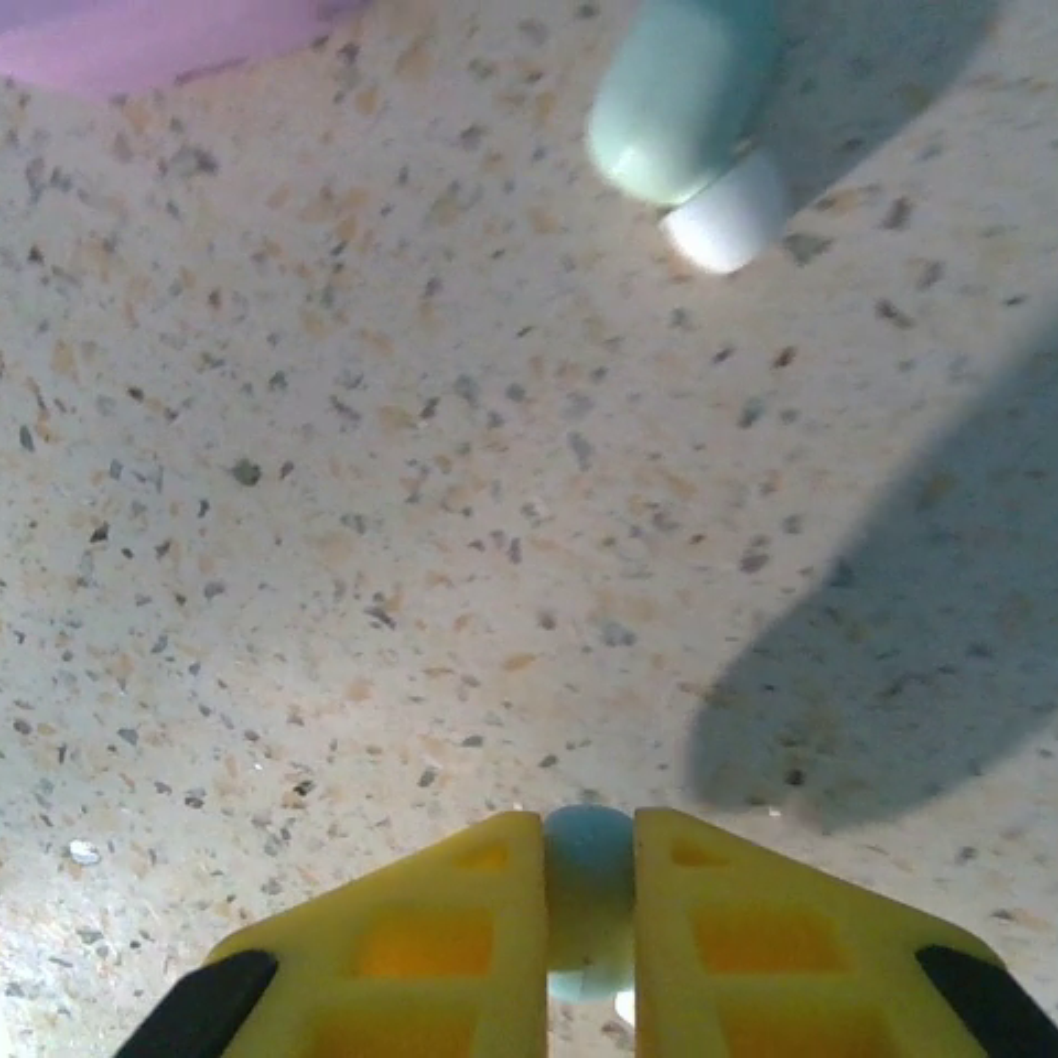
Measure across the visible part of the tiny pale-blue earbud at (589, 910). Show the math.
True size ~ 2.1 cm
Edge pixels: (589, 805), (589, 1001)
Size in pixels = 1001 - 805 = 196 px
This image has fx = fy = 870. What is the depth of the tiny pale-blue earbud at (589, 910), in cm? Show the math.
Depth = focal length * true size / size in pixels = 870 * 2.1 / 196 = 9.3 cm
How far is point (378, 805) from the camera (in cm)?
11.3
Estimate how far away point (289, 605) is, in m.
0.11
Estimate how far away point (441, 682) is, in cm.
10.8
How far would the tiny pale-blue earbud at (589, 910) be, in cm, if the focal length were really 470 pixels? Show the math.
Depth = focal length * true size / size in pixels = 470 * 2.1 / 196 = 5.0 cm
